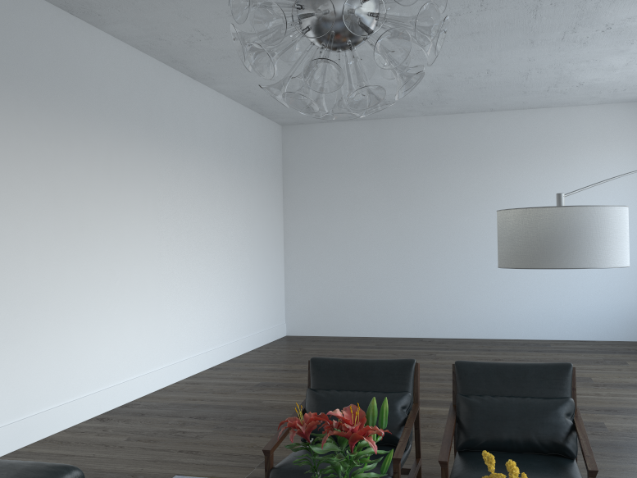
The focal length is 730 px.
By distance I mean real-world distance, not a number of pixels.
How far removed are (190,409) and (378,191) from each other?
5523 mm

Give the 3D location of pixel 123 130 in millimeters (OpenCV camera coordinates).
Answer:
(-1744, -967, 6445)

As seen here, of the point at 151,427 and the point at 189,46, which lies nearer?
the point at 151,427

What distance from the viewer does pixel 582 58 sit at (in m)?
7.53

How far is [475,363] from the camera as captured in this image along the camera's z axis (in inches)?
161

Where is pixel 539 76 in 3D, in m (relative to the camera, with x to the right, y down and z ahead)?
(2.48, -1.83, 8.29)

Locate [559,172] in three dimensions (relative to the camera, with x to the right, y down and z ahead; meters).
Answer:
(3.33, -0.92, 10.18)

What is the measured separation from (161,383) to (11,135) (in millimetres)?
3034

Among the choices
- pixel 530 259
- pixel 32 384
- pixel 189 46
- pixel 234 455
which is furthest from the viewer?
pixel 189 46

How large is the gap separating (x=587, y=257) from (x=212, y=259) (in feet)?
21.0

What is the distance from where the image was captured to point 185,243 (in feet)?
25.2

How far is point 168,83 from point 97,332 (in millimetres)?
2754

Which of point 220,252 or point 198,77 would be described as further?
point 220,252

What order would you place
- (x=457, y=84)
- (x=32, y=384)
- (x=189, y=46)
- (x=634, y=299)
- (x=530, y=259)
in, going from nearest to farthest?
(x=530, y=259) → (x=32, y=384) → (x=189, y=46) → (x=457, y=84) → (x=634, y=299)

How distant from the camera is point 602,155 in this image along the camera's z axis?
1004 cm

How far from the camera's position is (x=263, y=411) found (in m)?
6.00

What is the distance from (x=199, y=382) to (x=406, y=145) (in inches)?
199

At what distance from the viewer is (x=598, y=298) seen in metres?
10.0

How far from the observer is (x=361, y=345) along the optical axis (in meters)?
9.89

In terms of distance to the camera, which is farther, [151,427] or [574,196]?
[574,196]

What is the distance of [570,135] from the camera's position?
10149 millimetres

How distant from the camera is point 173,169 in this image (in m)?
7.42

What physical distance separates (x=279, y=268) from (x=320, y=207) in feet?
3.66
